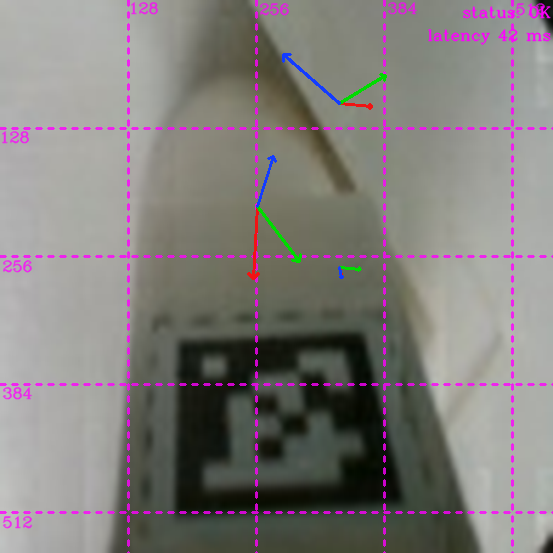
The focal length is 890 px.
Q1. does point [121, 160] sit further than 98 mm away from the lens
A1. Yes

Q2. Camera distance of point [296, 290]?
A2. 94 mm

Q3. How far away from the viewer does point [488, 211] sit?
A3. 129 mm

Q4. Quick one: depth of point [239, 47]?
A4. 144 mm

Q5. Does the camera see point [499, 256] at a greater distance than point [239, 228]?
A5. Yes

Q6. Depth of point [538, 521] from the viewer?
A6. 141 mm

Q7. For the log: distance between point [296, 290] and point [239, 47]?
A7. 55 mm

